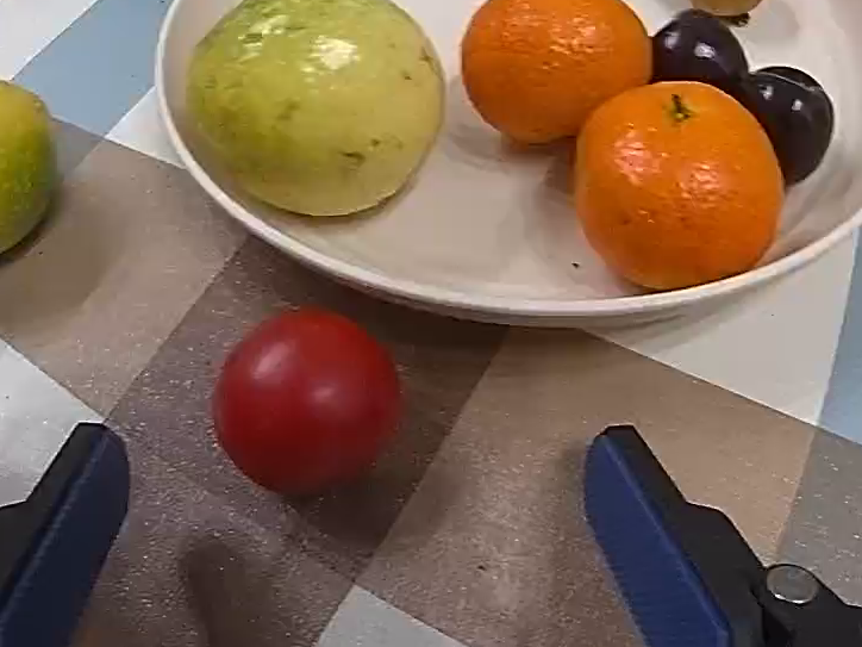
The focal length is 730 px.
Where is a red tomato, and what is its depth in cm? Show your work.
Position in the image: (306, 398)
Opposite edges: (239, 470), (372, 337)
Size in pixels = √((372 - 239)² + (470 - 337)²) = 188 px
Actual size ≈ 3.4 cm
Depth = focal length × actual size / size in pixels = 730 × 3.4 / 188 = 13.2 cm
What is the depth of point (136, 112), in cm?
22.7
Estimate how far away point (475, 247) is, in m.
0.169
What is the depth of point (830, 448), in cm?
12.5
